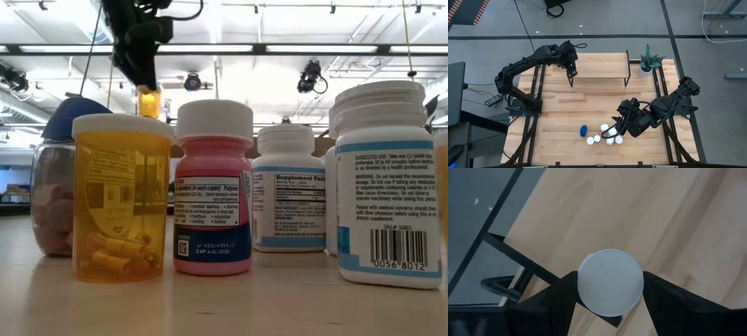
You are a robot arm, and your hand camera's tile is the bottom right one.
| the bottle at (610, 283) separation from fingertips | 1.4 centimetres. |
